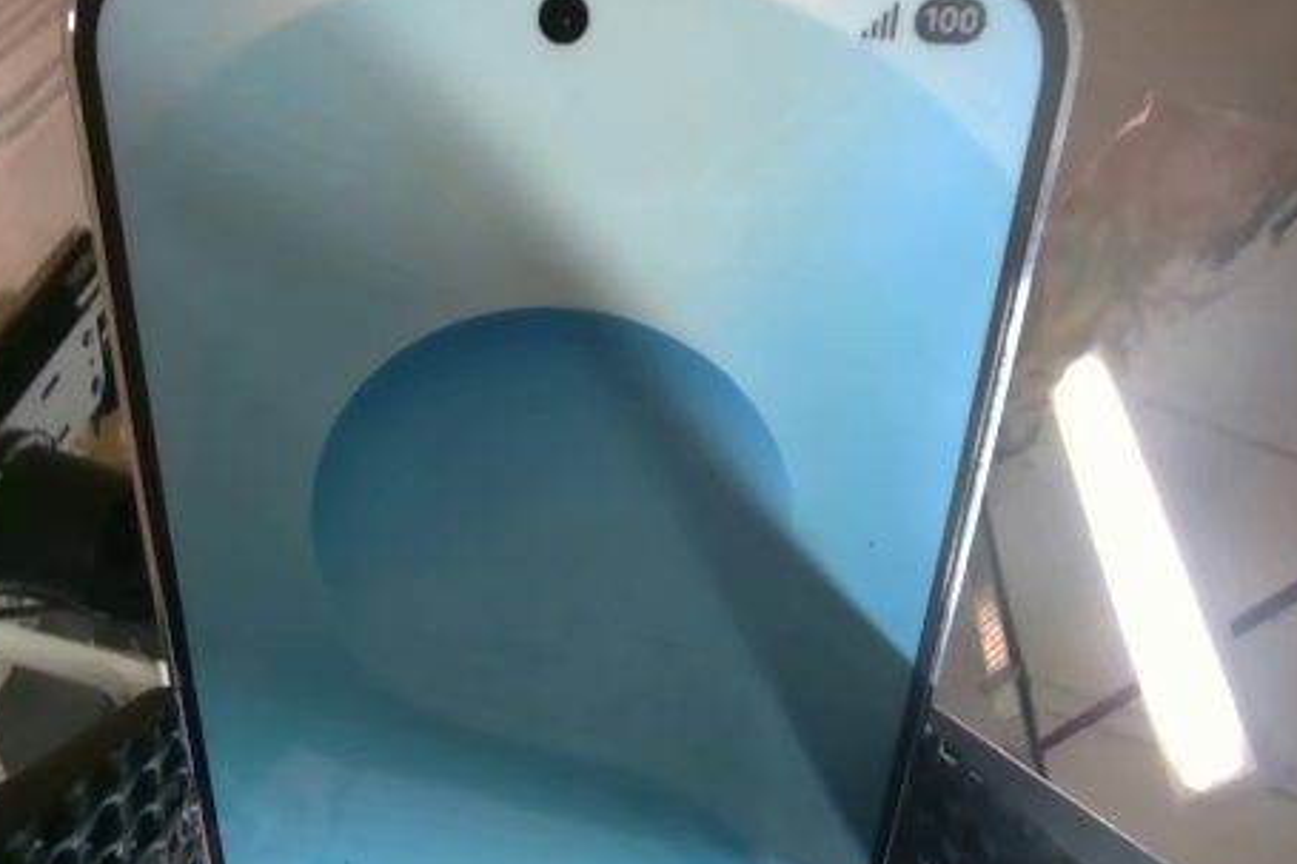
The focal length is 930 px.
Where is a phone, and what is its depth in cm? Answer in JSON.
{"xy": [571, 195], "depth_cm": 6.7}
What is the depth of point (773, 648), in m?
0.082
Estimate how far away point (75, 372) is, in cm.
43.7
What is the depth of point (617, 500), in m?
0.077
